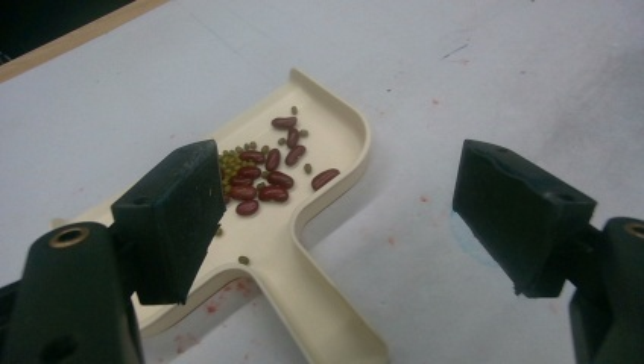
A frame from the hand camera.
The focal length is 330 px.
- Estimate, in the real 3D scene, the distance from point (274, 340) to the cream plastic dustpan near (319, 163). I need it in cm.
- 9.8cm
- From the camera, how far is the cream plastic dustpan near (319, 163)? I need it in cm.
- 19.7cm
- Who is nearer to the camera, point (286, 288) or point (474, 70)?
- point (286, 288)
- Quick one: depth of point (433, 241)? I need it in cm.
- 15.9cm
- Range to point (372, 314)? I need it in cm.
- 14.5cm
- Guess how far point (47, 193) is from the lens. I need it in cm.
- 22.2cm
